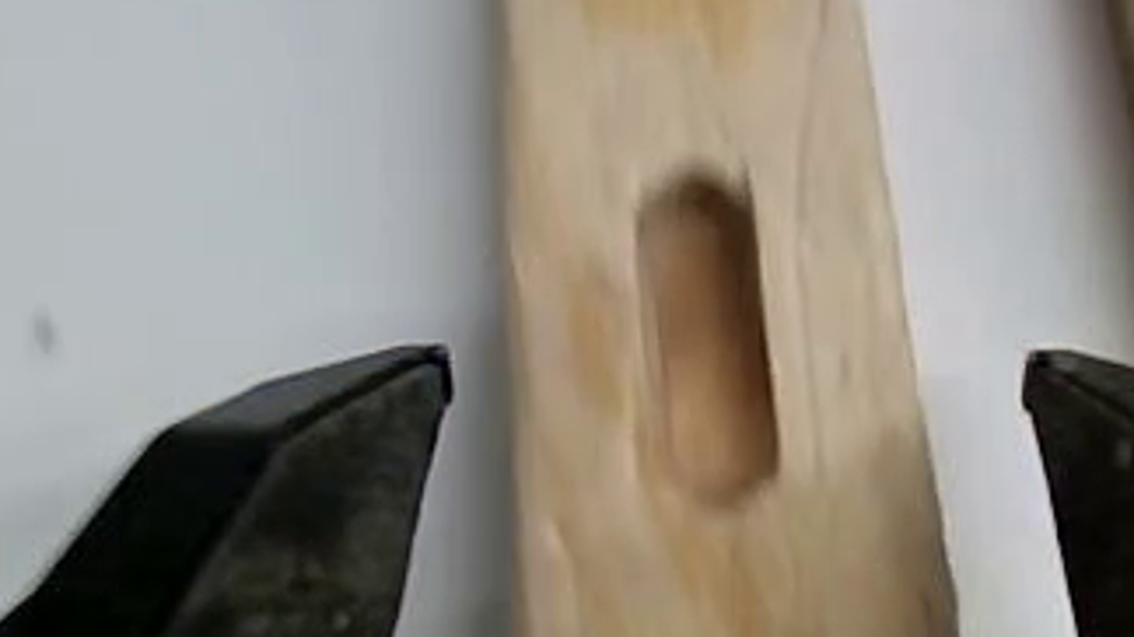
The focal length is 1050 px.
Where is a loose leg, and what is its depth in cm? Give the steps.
Location: (673, 29)
Opposite edges: (507, 308), (898, 246)
Span in pixels = √((898 - 507)² + (308 - 246)²) = 396 px
Physical span ≈ 3.6 cm
Distance from the camera = focal length · physical span / span in pixels = 1050 · 3.6 / 396 = 9.5 cm
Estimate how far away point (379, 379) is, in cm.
8.6
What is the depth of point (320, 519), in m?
0.074
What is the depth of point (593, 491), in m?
0.091
